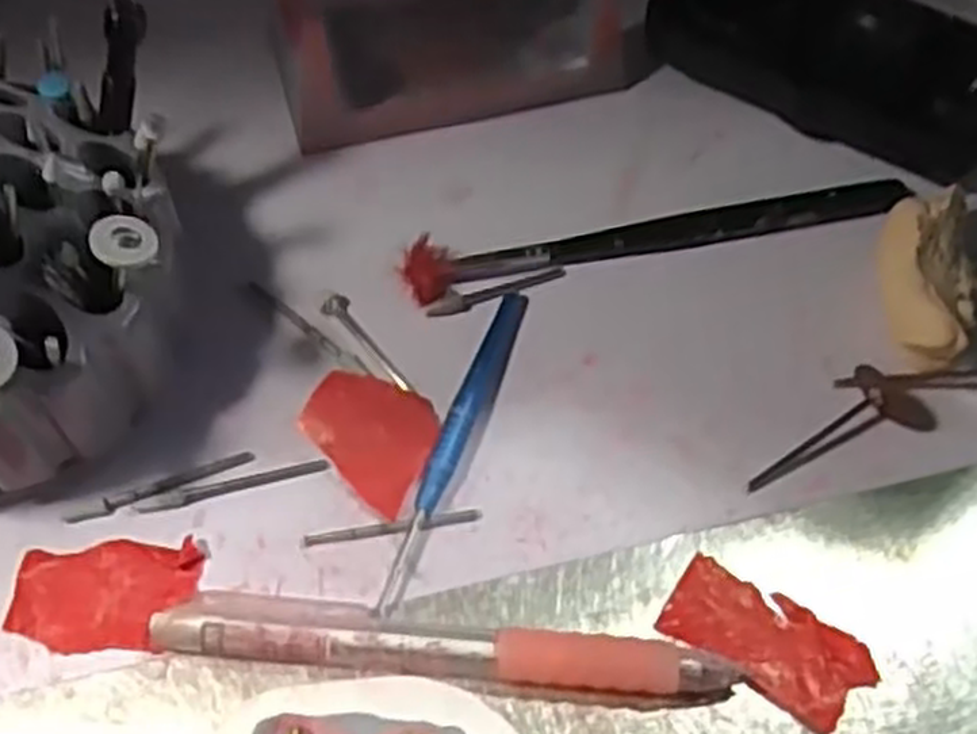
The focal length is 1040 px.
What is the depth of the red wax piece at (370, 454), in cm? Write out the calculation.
Edge pixels: (305, 403), (423, 469)
Physical size across the line of sight ≈ 3.5 cm
Size in pixels = √((423 - 305)² + (469 - 403)²) = 135 px
Depth = focal length · physical size / size in pixels = 1040 · 3.5 / 135 = 27.0 cm
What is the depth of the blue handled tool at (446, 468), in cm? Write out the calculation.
Edge pixels: (523, 294), (374, 611)
Physical size across the line of sight ≈ 9.1 cm
Size in pixels = √((523 - 374)² + (611 - 294)²) = 350 px
Depth = focal length · physical size / size in pixels = 1040 · 9.1 / 350 = 27.0 cm
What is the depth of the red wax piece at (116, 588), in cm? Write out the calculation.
Edge pixels: (11, 599), (197, 590)
Physical size across the line of sight ≈ 4.5 cm
Size in pixels = √((197 - 11)² + (599 - 590)²) = 186 px
Depth = focal length · physical size / size in pixels = 1040 · 4.5 / 186 = 25.2 cm
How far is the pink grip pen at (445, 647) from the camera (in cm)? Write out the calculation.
Edge pixels: (152, 617), (741, 673)
Physical size across the line of sight ≈ 13.8 cm
Size in pixels = √((741 - 152)² + (673 - 617)²) = 592 px
Depth = focal length · physical size / size in pixels = 1040 · 13.8 / 592 = 24.2 cm
